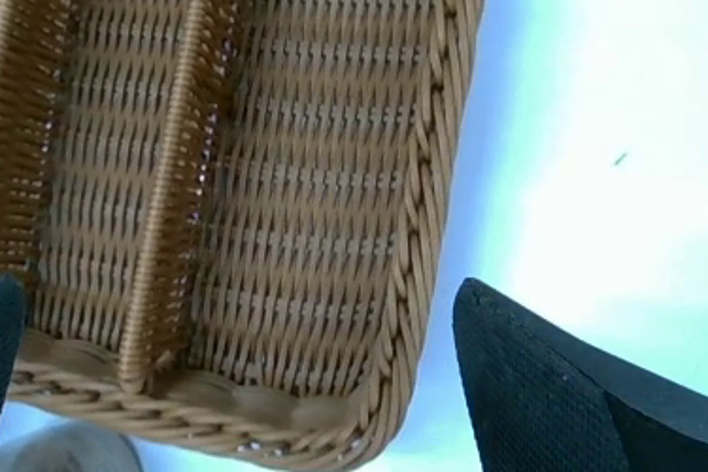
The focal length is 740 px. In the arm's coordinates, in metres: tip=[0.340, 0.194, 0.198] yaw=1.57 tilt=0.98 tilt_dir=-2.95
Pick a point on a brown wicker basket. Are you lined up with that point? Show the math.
Brown wicker basket: pixel (174, 108)
Spot straight below the gripper: (364, 278)
Gap right in the picture ≈ -0.063 m
Gap up in the picture ≈ 0.065 m
Picture right, in the arm's axes = (cos(yaw), sin(yaw)) = (cos(1.57), sin(1.57)) = (0.001, 1.000)
Picture up, in the arm's axes = (-sin(yaw), cos(yaw)) = (-1.000, 0.001)
Move = gap right * picture right + gap up * picture up = -0.063 * (0.001, 1.000) + 0.065 * (-1.000, 0.001) = (-0.065, -0.063) m
New position = tip + move = (0.340, 0.194) + (-0.065, -0.063) = (0.275, 0.131) m
Length of the move = sqrt((-0.065)^2 + (-0.063)^2) = 0.091 m
Lined up (within 0.02 m)? 0.091 >= 0.02, so no
